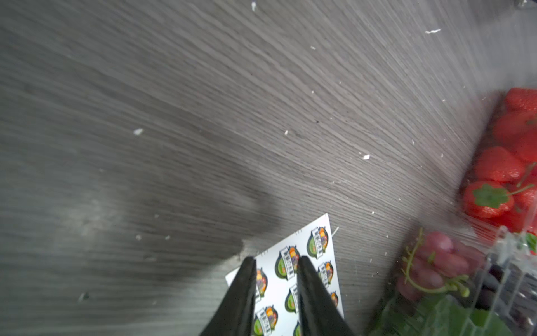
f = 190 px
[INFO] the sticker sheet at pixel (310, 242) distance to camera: 12.2 cm
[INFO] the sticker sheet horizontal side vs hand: right
